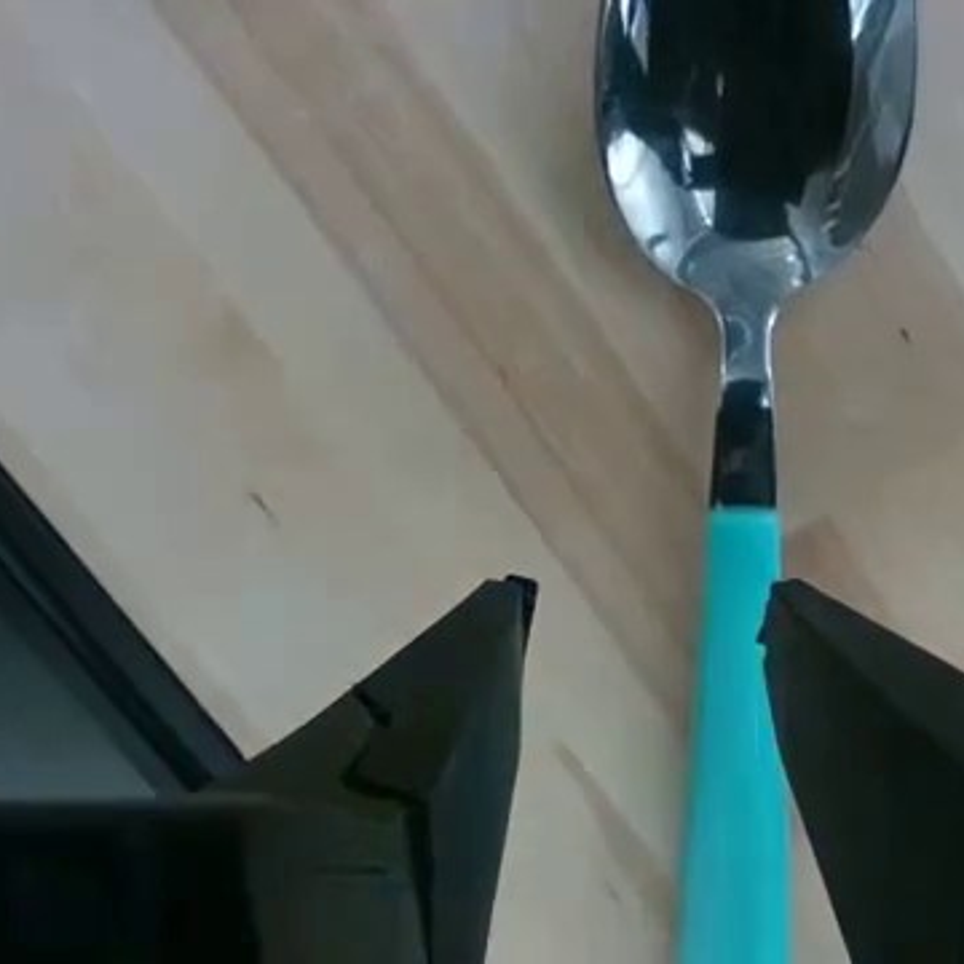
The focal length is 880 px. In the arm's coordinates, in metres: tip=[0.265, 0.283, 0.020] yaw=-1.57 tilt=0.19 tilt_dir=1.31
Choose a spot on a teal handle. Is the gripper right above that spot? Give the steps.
Teal handle: pixel (737, 670)
Spot straight below the gripper: (678, 547)
Offset right in the picture ≈ 0.010 m
Offset up in the picture ≈ -0.015 m
Picture right, in the arm's axes = (cos(yaw), sin(yaw)) = (cos(-1.57), sin(-1.57)) = (0.001, -1.000)
Picture up, in the arm's axes = (-sin(yaw), cos(yaw)) = (1.000, 0.001)
Move = offset right × picture right + offset up × picture up = 0.010 × (0.001, -1.000) + (-0.015) × (1.000, 0.001) = (-0.015, -0.010) m
New position = tip + move = (0.265, 0.283) + (-0.015, -0.010) = (0.250, 0.273) m
Length of the move = √((-0.015)² + (-0.010)²) = 0.018 m
Lined up (within 0.02 m)? 0.018 < 0.02, so yes
